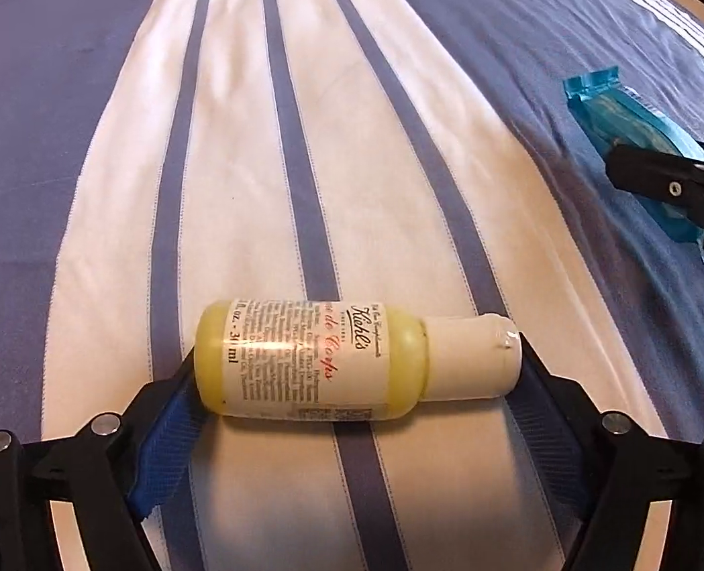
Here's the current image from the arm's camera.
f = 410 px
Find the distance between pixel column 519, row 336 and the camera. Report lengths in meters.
It's roughly 0.110m from the lens.
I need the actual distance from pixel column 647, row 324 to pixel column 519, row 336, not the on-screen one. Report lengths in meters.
It comes to 0.070m.
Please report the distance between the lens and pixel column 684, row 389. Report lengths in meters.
Looks like 0.116m.
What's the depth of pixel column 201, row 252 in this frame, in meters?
I'd say 0.139m.
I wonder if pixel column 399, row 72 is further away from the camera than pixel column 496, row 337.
yes
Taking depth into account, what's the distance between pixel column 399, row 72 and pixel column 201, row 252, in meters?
~0.142m
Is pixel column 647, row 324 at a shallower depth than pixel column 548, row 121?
yes
